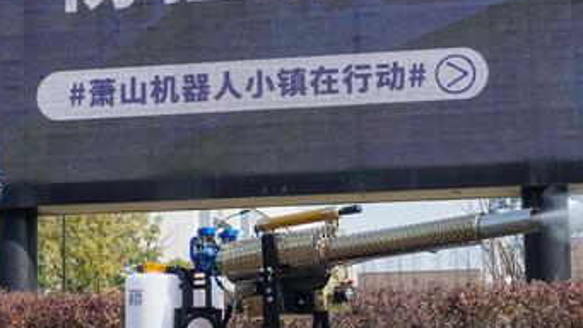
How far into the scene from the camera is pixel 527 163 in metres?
10.2

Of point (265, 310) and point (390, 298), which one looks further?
point (390, 298)

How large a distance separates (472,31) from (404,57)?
0.64m

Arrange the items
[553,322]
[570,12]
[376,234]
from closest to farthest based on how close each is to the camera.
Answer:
[376,234] < [553,322] < [570,12]

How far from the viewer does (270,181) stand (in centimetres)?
1042

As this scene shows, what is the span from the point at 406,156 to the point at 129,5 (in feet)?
9.55

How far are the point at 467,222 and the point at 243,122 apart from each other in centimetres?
658

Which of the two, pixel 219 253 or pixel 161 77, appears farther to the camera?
pixel 161 77

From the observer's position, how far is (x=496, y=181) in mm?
10204

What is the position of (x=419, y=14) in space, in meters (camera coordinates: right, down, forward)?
(1.13, -1.31, 10.45)

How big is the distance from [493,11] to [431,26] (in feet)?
1.80

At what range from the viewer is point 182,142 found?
10.6 meters

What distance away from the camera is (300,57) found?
1055cm

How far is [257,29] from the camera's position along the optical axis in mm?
10677

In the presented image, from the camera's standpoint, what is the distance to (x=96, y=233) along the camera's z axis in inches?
1339

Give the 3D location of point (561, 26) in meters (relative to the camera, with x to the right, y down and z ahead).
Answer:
(2.34, -1.19, 10.29)

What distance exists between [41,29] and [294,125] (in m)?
2.55

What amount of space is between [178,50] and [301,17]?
1.15 m

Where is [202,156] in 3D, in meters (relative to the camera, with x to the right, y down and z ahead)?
(-0.79, -0.07, 10.54)

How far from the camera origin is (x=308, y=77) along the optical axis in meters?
10.5

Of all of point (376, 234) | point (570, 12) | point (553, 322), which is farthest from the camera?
point (570, 12)

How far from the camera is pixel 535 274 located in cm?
1035

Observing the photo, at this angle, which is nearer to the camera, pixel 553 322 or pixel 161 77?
pixel 553 322
